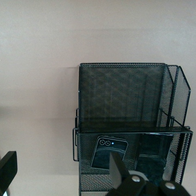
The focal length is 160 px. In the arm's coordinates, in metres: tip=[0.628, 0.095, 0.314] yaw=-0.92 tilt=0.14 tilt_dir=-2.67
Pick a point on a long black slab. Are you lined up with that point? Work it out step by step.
Long black slab: at (154, 149)
Spot straight below the gripper: (73, 91)
Error right in the image ≈ 0.191 m
Error up in the image ≈ -0.110 m
Image right, in the arm's axes = (cos(yaw), sin(yaw)) = (cos(-0.92), sin(-0.92)) = (0.606, -0.796)
Image up, in the arm's axes = (-sin(yaw), cos(yaw)) = (0.796, 0.606)
Move = error right × image right + error up × image up = 0.191 × (0.606, -0.796) + (-0.110) × (0.796, 0.606) = (0.028, -0.219) m
Goal = tip + move = (0.628, 0.095) + (0.028, -0.219) = (0.656, -0.124) m
Distance to move = √(0.028² + (-0.219)²) = 0.221 m
Lined up (within 0.02 m)? 0.221 ≥ 0.02, so no
